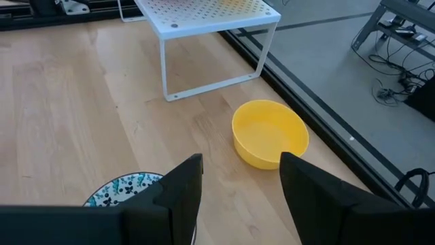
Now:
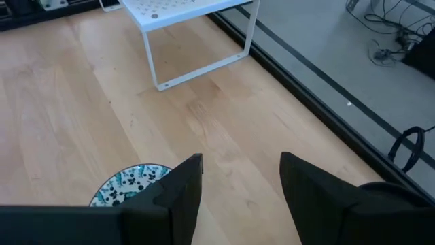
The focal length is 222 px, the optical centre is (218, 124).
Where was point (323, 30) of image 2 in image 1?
[328, 65]
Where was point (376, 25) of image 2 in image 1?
[380, 66]
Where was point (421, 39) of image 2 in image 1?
[423, 83]
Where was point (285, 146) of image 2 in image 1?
hidden
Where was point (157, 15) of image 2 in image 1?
[176, 25]
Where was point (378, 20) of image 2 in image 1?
[382, 61]
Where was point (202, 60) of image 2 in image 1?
[213, 76]
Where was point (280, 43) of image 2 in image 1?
[286, 73]
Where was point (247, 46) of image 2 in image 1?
[259, 68]
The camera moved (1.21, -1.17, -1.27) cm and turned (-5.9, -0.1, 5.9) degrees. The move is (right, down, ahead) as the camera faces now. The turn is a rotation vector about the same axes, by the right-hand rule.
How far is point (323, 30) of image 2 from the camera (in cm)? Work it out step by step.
Match in image 1: (328, 65)
Lens distortion: small
With the camera's turn undone = (328, 65) rotated by (5.9, 0.1, -5.9) degrees = (324, 28)
Shift in y = 28 - 30 = -2 px, too small to triangulate
Estimated depth ≈ 206.0 cm
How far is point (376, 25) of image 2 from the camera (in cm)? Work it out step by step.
Match in image 1: (380, 66)
Lens distortion: small
With the camera's turn undone = (380, 66) rotated by (5.9, 0.1, -5.9) degrees = (378, 23)
Shift in x = 378 - 376 = 2 px, too small to triangulate
Estimated depth ≈ 216.9 cm
